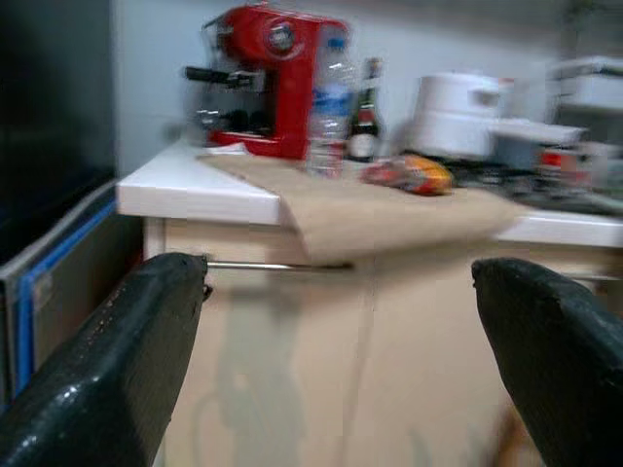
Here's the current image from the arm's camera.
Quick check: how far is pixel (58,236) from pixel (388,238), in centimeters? approx. 40.8 centimetres
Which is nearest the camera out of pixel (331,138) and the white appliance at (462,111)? pixel (331,138)
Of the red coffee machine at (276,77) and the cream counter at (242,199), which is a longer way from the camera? the red coffee machine
